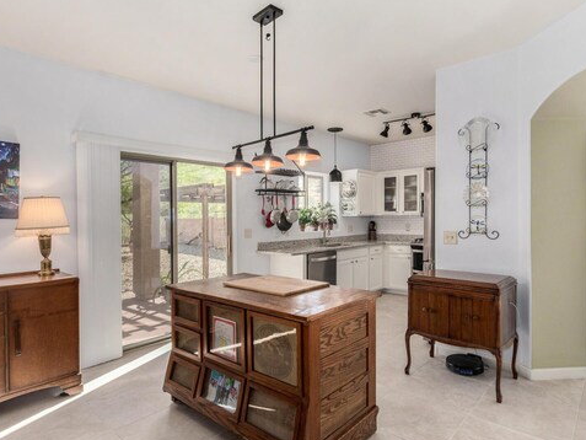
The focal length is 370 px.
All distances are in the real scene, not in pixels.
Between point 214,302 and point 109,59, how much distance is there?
7.80 feet

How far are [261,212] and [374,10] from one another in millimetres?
3059

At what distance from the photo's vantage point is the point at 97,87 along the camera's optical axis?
3.53 meters

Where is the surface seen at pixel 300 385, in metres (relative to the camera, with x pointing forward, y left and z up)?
(1.95, -0.04, -0.87)

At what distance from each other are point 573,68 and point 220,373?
10.6ft

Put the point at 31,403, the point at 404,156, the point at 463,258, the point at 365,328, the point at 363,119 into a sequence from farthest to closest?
the point at 404,156 > the point at 363,119 > the point at 463,258 > the point at 31,403 > the point at 365,328

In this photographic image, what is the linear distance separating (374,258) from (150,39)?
4.62m

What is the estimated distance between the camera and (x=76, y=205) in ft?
11.2

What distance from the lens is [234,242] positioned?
185 inches

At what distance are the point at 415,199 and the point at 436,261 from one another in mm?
2790

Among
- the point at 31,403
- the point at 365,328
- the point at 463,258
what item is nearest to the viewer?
the point at 365,328

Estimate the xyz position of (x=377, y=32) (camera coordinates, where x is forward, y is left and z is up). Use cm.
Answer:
(278, -65, 142)

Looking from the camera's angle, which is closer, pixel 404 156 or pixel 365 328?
pixel 365 328

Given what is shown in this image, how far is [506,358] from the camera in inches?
129

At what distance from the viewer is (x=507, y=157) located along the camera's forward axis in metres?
3.17

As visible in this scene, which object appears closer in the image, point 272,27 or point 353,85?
point 272,27

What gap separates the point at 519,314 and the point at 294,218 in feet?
10.1

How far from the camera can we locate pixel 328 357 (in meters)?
2.04

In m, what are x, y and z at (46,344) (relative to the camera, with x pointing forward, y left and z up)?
(2.83, 1.88, -0.95)

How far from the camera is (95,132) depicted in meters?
3.50

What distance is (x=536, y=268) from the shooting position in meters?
3.06

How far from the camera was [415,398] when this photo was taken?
9.24ft

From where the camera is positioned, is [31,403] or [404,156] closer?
[31,403]
